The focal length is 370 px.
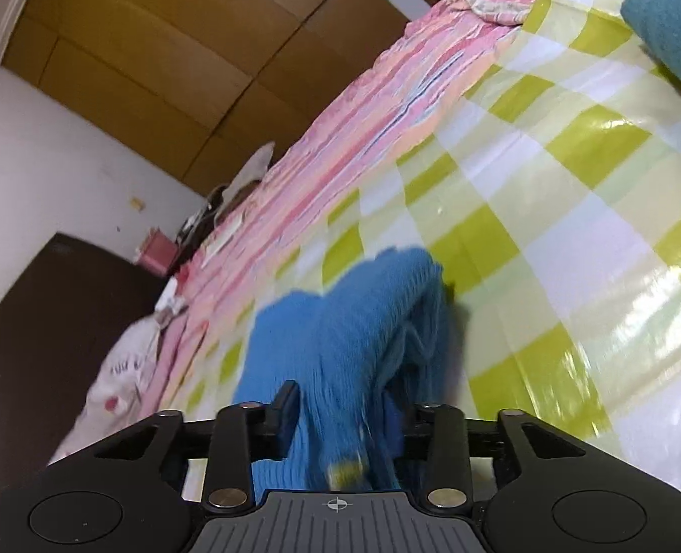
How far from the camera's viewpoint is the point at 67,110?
179.1cm

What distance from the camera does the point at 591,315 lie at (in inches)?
5.31

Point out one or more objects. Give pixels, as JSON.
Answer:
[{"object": "sweater", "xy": [348, 341]}]

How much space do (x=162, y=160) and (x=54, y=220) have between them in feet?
3.028

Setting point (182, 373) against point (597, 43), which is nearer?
point (597, 43)

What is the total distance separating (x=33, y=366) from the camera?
2.907 feet

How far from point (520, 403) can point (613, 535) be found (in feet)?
0.371

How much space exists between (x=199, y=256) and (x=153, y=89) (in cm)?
131.0

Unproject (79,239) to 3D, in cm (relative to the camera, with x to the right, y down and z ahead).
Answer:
(-113.2, -17.7, 133.5)

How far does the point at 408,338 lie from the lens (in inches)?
5.95

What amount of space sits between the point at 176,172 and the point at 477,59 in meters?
2.229

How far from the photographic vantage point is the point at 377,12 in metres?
1.644

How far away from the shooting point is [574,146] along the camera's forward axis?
186mm

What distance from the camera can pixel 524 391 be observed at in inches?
5.68

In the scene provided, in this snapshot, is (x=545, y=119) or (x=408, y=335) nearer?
(x=408, y=335)

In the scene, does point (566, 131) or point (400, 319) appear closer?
point (400, 319)

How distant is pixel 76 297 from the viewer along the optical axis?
1159 millimetres

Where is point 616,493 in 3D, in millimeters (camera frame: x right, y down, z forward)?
(51, 39, 45)
